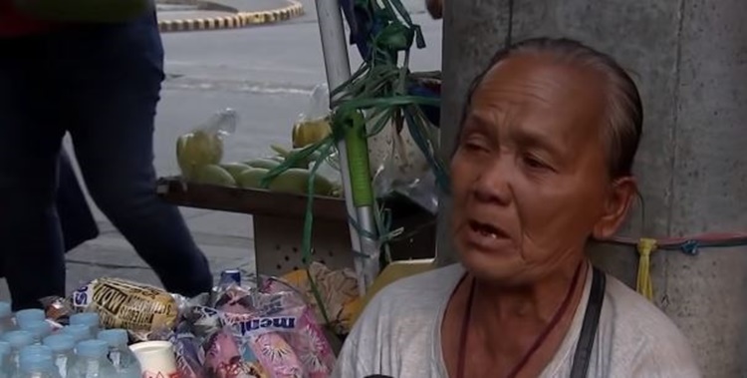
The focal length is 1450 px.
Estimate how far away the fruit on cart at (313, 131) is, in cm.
396.1
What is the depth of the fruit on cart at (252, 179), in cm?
374.0
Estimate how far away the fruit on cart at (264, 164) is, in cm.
391.0
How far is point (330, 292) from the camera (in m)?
3.270
